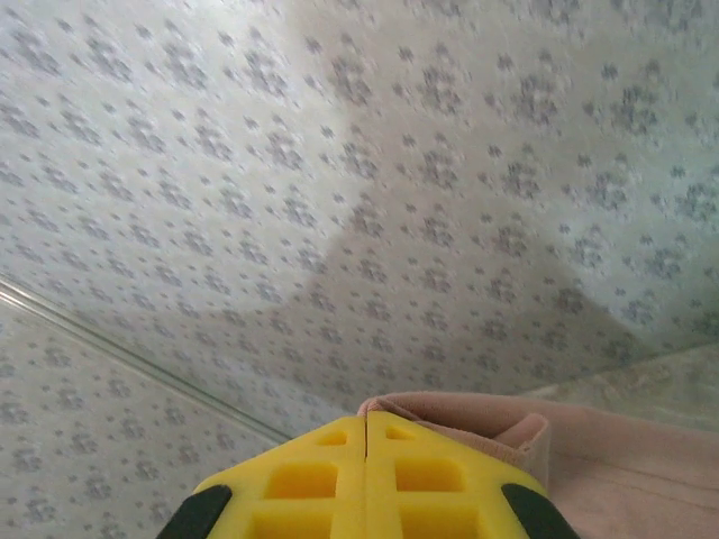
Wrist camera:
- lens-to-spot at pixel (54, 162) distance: 0.580 meters
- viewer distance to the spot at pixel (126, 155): 0.546 meters
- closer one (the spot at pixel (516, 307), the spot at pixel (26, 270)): the spot at pixel (516, 307)
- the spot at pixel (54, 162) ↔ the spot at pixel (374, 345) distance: 0.532 meters
